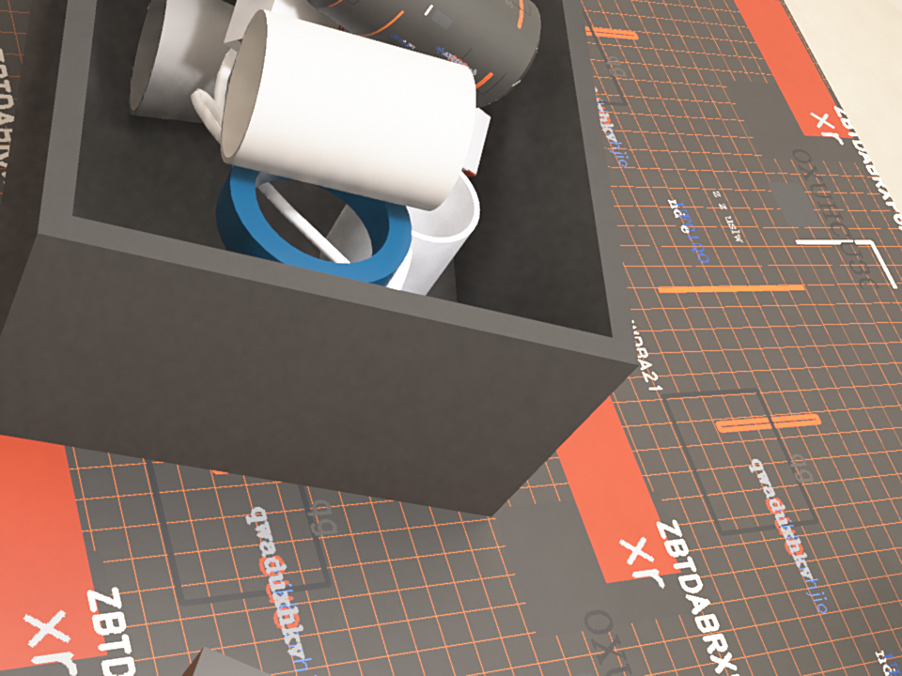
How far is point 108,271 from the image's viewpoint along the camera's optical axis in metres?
0.653

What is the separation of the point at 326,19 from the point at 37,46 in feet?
0.535

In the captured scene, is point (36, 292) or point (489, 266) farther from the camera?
point (489, 266)

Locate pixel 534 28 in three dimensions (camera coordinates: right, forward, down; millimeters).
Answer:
(47, 835, -176)

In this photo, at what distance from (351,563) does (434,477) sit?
6.6 cm

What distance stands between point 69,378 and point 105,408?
3.1 centimetres

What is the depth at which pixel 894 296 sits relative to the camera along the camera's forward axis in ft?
3.783

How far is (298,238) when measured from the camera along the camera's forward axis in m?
0.917

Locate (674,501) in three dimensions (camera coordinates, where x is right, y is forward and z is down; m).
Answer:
(0.142, 0.933, 0.104)

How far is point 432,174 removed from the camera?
29.50 inches

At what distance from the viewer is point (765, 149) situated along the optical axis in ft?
3.894

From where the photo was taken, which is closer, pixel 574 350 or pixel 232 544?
pixel 574 350

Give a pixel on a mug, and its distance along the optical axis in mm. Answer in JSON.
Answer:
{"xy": [347, 113], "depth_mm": 723}

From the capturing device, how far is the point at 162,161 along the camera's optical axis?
35.58 inches

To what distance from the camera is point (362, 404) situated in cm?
75.5

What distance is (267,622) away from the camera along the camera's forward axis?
0.765 meters

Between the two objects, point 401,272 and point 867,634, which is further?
point 867,634

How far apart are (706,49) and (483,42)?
1.530 ft
